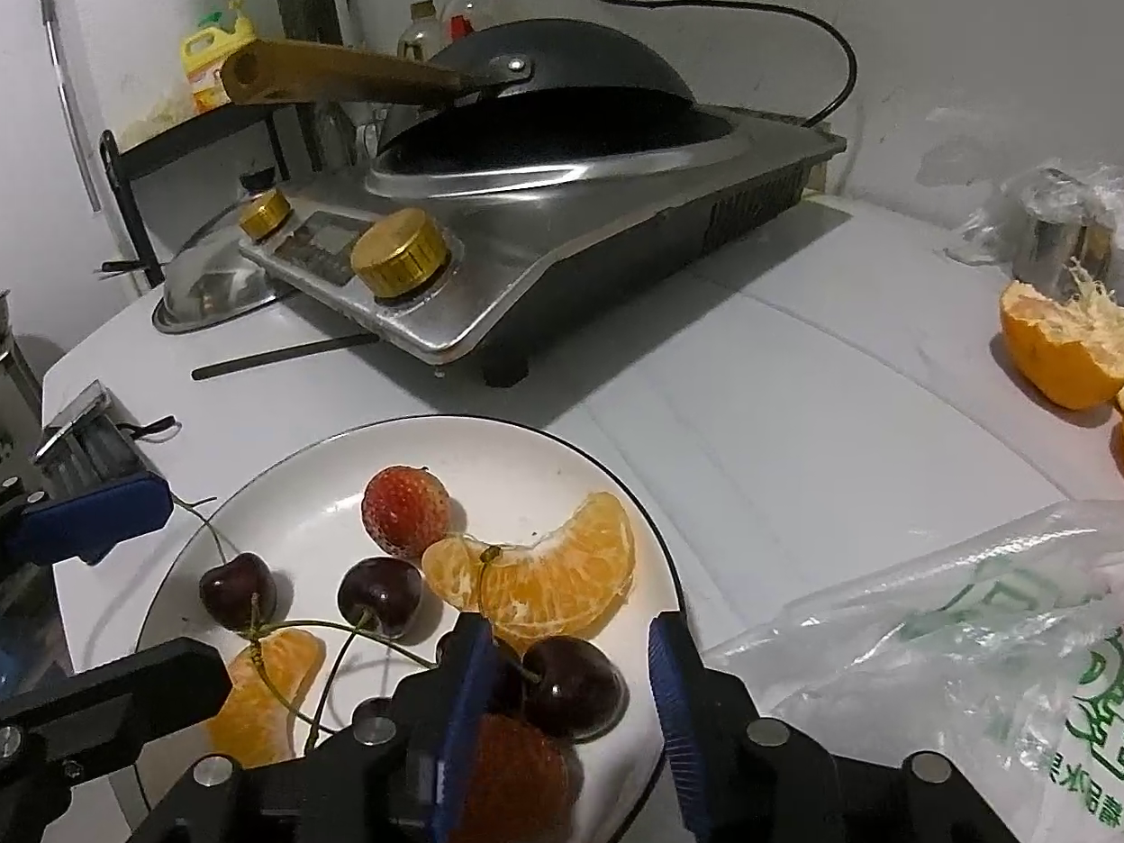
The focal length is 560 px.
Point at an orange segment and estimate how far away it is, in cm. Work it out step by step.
Pixel: (559, 584)
Endpoints: (450, 604), (634, 549)
Apparent size = sqrt((634 - 450)**2 + (604 - 549)**2) = 192 px
True size ~ 5.5 cm
Distance = focal length * true size / apparent size = 560 * 5.5 / 192 = 16.0 cm
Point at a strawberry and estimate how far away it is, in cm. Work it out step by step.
Pixel: (404, 503)
Endpoints: (374, 541), (437, 478)
Apparent size = sqrt((437 - 374)**2 + (541 - 478)**2) = 89 px
True size ~ 3.0 cm
Distance = focal length * true size / apparent size = 560 * 3.0 / 89 = 18.9 cm
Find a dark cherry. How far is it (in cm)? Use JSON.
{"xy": [224, 589], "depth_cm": 16.1}
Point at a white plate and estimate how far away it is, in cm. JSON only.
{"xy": [514, 479], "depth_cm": 19.7}
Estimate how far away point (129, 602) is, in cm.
20.0
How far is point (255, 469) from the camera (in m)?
0.254
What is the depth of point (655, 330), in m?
0.297
